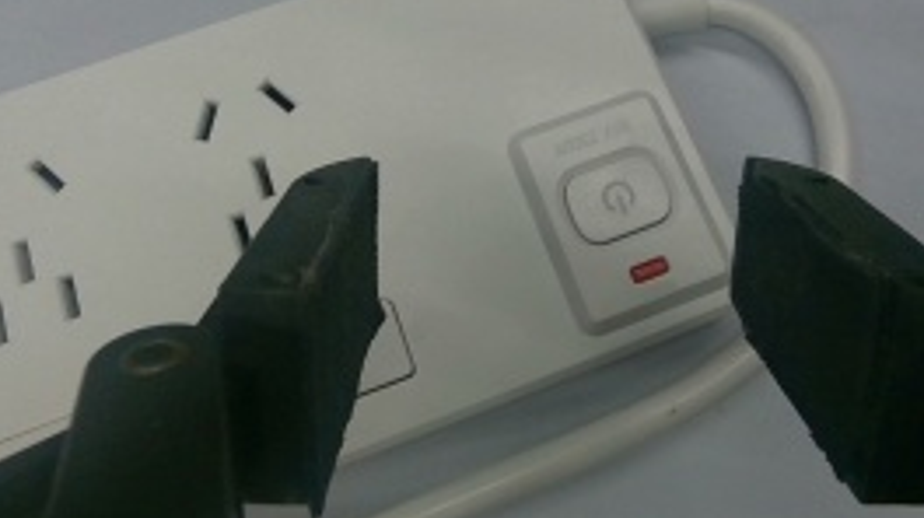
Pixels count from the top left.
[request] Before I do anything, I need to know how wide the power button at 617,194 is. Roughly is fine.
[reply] 2 centimetres.
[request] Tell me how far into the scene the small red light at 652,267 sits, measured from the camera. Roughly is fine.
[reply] 13 centimetres.
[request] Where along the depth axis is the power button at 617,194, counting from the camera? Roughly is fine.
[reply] 13 centimetres.
